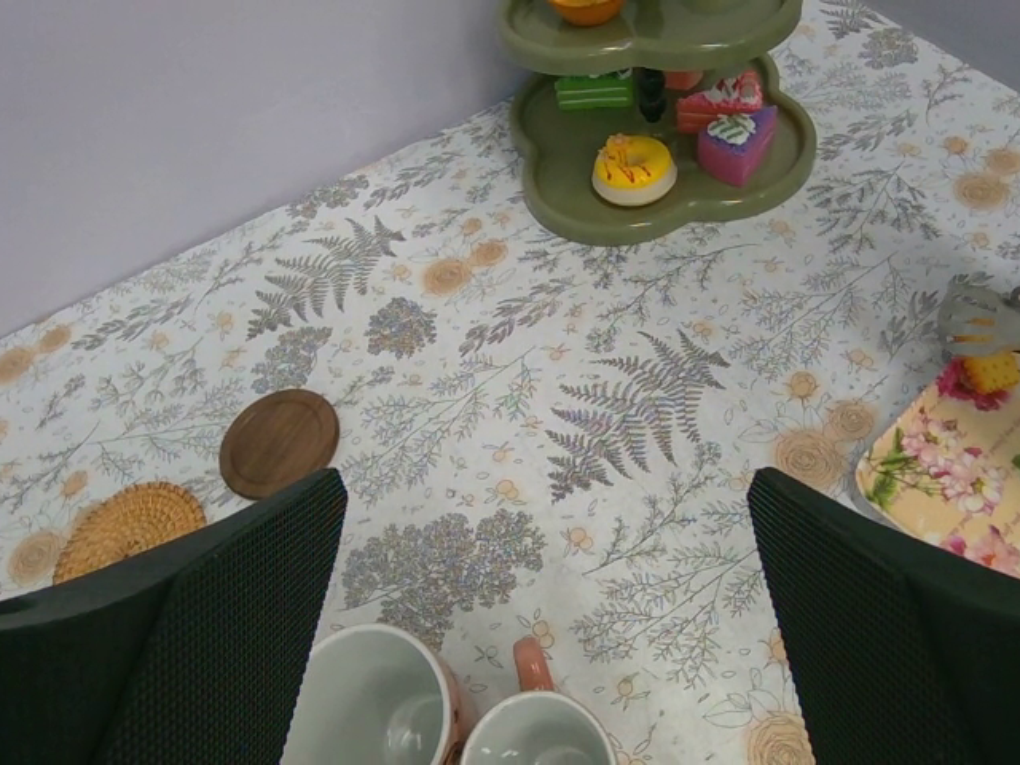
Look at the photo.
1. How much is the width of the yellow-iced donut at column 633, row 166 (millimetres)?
I'd estimate 66 millimetres.
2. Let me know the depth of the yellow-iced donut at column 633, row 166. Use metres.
Close to 0.554 metres.
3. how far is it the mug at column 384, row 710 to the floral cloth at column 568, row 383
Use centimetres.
They're about 23.9 centimetres apart.
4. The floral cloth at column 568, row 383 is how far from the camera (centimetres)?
49.2 centimetres, roughly.
